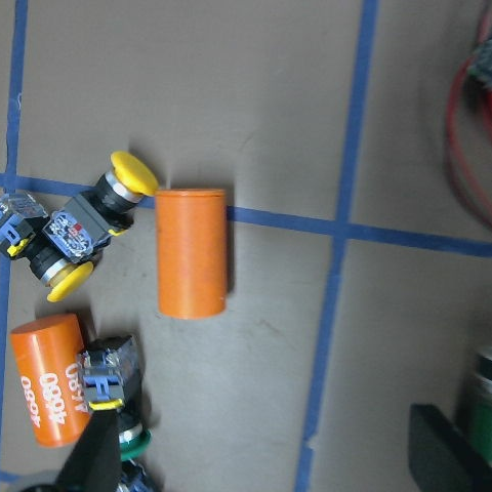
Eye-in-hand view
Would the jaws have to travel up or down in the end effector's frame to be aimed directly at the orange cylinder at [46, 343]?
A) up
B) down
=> B
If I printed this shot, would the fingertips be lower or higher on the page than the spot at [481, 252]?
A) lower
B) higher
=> A
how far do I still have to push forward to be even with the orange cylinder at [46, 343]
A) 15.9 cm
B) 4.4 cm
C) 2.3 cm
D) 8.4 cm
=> A
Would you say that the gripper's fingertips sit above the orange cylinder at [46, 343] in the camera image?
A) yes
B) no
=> B
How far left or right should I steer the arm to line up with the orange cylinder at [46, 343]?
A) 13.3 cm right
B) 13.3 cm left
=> B
